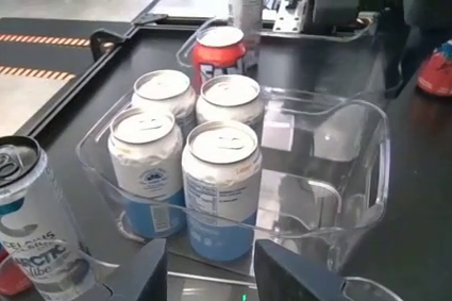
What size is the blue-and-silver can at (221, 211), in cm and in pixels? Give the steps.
Actual size ≈ 13.2 cm
Edge pixels: (221, 121), (221, 261)
Apparent size = 261 − 121 = 140 px
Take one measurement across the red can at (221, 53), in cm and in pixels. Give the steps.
Actual size ≈ 6.3 cm
Edge pixels: (191, 60), (244, 48)
Apparent size = √((244 − 191)² + (60 − 48)²) = 54 px
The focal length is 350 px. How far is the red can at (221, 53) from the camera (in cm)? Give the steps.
Distance = focal length × actual size ÷ apparent size = 350 × 6.3 ÷ 54 = 40.8 cm
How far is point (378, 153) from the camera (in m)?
0.30
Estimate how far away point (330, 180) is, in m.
0.40
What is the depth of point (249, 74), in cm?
59.7
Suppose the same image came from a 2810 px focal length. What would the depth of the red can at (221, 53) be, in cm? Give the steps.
Distance = focal length × actual size ÷ apparent size = 2810 × 6.3 ÷ 54 = 327.8 cm
